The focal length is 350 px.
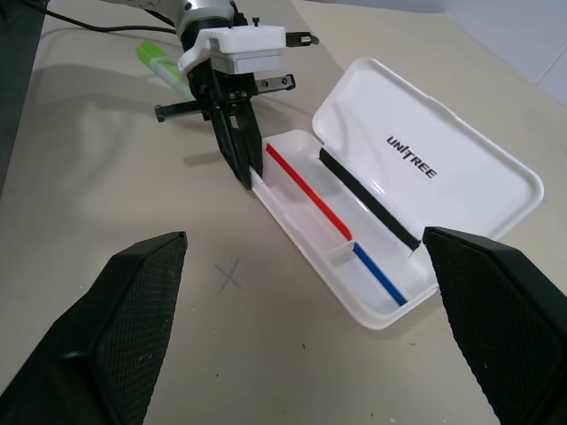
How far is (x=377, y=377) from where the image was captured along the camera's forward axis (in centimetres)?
22.6

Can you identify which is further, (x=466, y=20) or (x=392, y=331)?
(x=466, y=20)

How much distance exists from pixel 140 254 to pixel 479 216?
26.8 centimetres

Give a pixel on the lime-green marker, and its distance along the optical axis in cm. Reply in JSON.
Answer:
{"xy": [159, 61], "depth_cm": 38.1}

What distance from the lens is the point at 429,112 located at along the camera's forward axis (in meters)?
0.285

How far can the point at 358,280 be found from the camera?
10.70 inches

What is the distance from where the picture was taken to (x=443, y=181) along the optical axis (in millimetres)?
282

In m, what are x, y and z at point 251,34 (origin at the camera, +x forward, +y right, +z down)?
(0.229, -0.018, -0.117)

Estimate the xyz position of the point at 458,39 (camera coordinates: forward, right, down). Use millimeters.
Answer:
(688, 357, -345)

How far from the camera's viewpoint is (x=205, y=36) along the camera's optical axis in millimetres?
240

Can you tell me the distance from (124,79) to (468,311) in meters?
0.398

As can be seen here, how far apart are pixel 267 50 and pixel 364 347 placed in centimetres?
21.5

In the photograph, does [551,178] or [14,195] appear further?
[551,178]

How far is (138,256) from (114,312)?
1.6 centimetres

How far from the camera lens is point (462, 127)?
0.270m

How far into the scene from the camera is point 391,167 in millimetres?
306

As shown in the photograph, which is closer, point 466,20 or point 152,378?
point 152,378

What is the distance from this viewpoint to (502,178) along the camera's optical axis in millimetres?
258
